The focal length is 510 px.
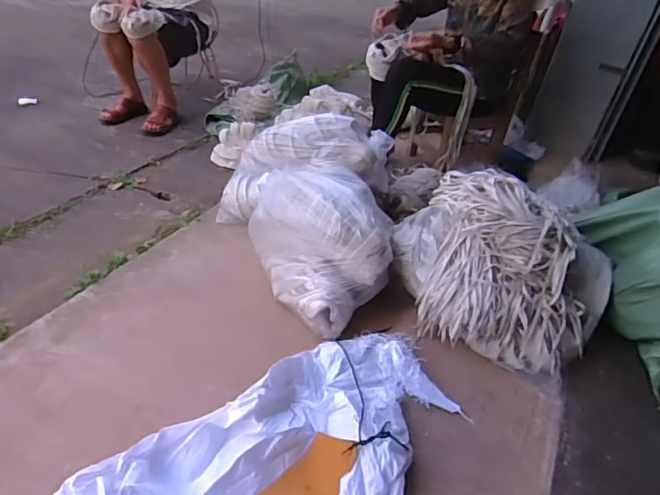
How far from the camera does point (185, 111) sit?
2.580 m

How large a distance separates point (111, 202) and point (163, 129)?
72.5 centimetres

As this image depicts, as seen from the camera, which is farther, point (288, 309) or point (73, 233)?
point (73, 233)

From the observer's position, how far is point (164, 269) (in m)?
1.489

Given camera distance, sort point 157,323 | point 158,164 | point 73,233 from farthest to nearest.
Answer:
point 158,164 > point 73,233 > point 157,323

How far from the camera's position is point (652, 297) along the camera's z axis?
1.332 m

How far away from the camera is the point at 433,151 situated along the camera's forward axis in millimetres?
2309

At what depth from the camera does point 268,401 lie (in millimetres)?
1021

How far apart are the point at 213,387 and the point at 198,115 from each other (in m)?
1.784

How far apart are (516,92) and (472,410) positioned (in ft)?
4.436

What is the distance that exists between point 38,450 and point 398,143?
195.2 cm

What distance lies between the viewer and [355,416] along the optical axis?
101.5cm

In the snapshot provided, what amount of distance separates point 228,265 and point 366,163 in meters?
0.547

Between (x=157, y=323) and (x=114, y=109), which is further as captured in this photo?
(x=114, y=109)

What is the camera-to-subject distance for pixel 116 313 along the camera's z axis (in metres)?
1.291

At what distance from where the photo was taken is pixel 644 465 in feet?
3.766

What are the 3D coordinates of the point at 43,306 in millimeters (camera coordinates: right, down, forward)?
(-782, 161, 1342)

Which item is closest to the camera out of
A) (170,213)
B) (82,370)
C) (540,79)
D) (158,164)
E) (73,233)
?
(82,370)

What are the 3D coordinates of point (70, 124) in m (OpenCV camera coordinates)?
(-1.284, -0.607, 2.439)

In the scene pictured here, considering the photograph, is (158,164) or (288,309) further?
(158,164)

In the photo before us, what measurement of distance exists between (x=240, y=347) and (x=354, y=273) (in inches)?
13.34

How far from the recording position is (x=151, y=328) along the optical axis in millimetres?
1256

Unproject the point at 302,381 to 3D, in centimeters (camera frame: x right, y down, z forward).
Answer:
(-6.4, 30.2, 115.1)
